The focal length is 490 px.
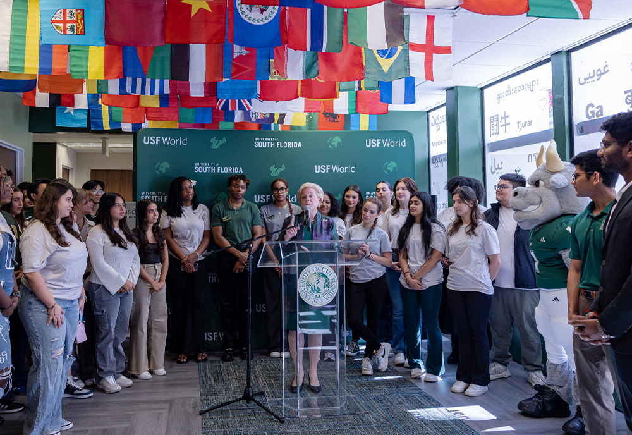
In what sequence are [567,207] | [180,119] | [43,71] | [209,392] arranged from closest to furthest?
1. [567,207]
2. [209,392]
3. [43,71]
4. [180,119]

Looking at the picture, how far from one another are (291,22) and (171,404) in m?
3.36

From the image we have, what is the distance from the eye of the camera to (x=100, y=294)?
399 centimetres

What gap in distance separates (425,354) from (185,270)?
8.63 ft

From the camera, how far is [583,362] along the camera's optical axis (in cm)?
250

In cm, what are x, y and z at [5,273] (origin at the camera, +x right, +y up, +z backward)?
(-181, -33, -283)

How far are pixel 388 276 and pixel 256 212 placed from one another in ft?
5.08

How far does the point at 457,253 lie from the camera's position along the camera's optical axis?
3.95 m

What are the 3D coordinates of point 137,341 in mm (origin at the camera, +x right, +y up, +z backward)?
(-1613, -1116, -4387)

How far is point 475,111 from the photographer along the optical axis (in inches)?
323

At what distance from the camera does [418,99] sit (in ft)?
29.5

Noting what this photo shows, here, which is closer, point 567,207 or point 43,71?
point 567,207

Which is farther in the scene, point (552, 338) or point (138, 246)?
point (138, 246)

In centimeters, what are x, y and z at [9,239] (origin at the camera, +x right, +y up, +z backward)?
(-178, -13, -282)

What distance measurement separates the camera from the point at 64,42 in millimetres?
4191

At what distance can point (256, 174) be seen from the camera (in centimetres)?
556

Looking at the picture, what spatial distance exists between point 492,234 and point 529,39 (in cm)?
328

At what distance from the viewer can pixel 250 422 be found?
3318 mm

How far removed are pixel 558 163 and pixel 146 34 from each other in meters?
3.48

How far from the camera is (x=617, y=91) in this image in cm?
545

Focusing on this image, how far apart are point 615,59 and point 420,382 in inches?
168

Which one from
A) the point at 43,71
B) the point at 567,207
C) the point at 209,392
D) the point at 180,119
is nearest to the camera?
the point at 567,207

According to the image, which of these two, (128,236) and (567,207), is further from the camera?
(128,236)
